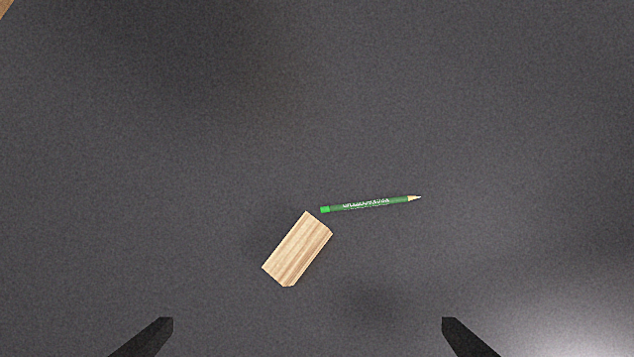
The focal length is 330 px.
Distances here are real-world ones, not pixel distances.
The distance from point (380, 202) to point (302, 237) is 11 centimetres.
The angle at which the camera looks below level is 72 degrees.
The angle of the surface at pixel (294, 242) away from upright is 90 degrees.
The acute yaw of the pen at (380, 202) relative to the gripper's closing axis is 6 degrees.
